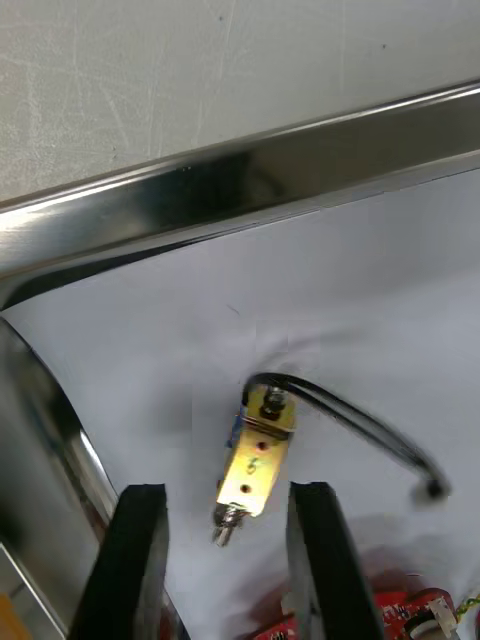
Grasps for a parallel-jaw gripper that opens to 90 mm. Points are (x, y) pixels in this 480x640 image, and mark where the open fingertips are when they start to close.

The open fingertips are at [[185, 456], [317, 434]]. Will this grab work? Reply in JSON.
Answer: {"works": true}

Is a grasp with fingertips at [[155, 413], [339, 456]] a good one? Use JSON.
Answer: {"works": true}

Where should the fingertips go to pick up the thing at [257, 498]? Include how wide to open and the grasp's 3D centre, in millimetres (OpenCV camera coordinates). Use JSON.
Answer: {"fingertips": [[183, 452], [294, 475]], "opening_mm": 36, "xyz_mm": [3, 46, 118]}

